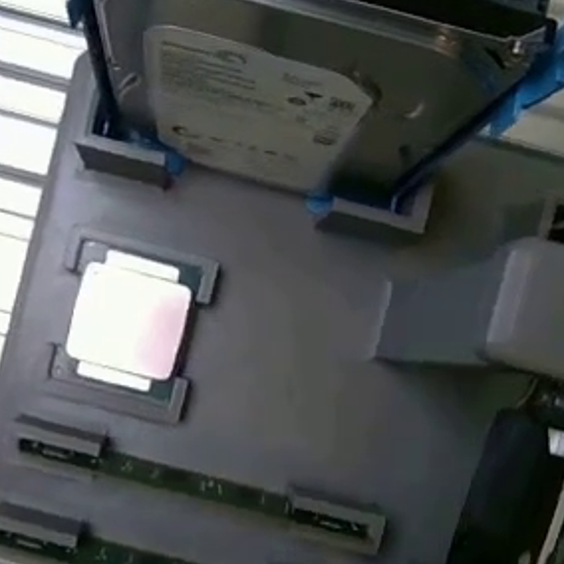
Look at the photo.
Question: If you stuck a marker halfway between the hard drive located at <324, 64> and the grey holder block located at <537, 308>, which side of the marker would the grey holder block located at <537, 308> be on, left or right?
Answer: right

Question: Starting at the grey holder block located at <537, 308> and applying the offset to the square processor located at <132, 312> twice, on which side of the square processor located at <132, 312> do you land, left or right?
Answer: left

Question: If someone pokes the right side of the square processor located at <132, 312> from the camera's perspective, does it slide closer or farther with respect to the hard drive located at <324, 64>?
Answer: farther

